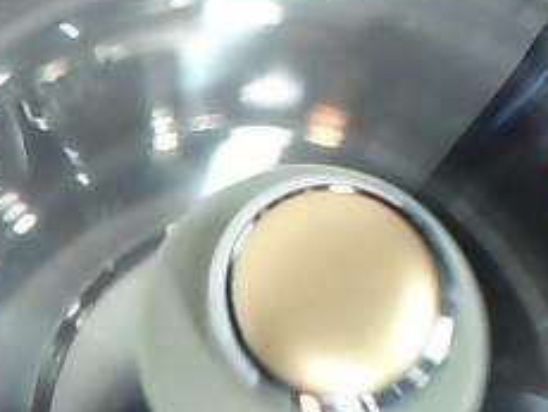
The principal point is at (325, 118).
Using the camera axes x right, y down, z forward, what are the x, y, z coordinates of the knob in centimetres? (0.2, 3.9, 19.3)
